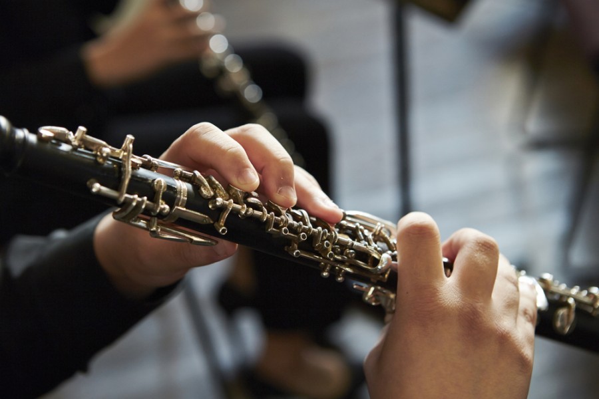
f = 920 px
Question: How wide is the second woodwind instrument at column 239, row 84, so I know how far to open the claw?
Answer: It measures about 3.5 cm.

Question: From the camera, how far is the second woodwind instrument at column 239, row 84?
Answer: About 95.4 cm from the camera.

